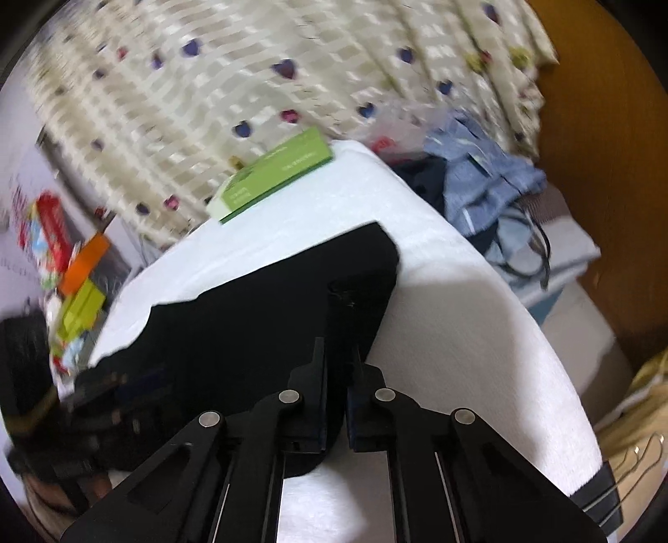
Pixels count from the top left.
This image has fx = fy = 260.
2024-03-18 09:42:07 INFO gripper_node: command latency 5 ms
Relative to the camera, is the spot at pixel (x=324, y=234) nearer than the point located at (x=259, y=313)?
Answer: no
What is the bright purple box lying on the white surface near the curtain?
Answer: The box there is green, not purple.
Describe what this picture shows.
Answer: A black gripper reaches over a black cloth on a white-covered surface, with a box near a heart-patterned curtain and a pile of clothes off to the right.
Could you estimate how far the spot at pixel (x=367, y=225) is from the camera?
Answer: About 22.1 centimeters.
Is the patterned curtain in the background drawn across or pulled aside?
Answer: The curtain is drawn across the background.
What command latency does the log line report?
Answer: 5 ms
